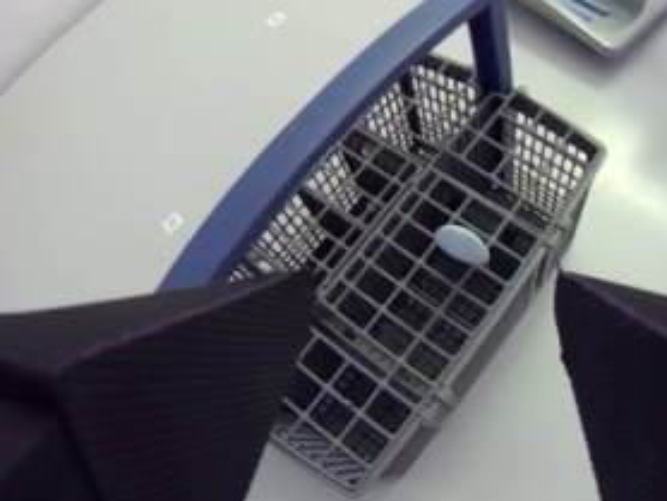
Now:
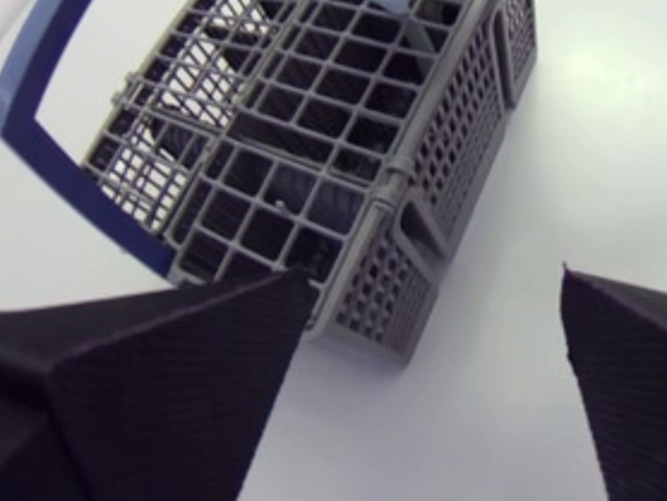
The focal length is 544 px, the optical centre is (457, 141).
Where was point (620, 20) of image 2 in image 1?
[652, 222]
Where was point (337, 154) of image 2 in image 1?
[399, 369]
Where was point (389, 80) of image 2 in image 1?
[451, 317]
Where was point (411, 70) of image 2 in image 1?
[469, 305]
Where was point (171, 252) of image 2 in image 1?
hidden
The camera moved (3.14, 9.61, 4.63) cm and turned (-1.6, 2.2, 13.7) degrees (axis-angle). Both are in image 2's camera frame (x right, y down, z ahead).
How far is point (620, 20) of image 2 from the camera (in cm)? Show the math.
In image 1: (652, 222)
Lens distortion: too large to triangulate
Depth ≈ 34.6 cm
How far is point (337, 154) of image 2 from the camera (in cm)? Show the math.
In image 1: (399, 369)
Lens distortion: too large to triangulate
Depth ≈ 18.6 cm
